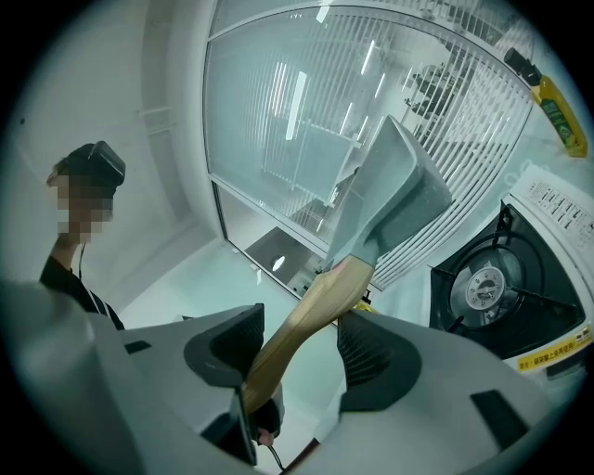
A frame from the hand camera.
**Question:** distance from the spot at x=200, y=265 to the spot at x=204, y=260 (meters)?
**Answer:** 0.09

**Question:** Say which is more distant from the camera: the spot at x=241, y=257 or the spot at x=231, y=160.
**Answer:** spot at x=241, y=257

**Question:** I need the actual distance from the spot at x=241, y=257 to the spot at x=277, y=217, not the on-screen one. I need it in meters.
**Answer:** 1.02

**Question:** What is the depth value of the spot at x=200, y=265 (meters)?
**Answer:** 1.48

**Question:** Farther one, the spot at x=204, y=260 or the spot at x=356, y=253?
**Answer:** spot at x=204, y=260

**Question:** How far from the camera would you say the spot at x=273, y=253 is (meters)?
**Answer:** 2.34

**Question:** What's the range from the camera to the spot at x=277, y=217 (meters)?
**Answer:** 0.90

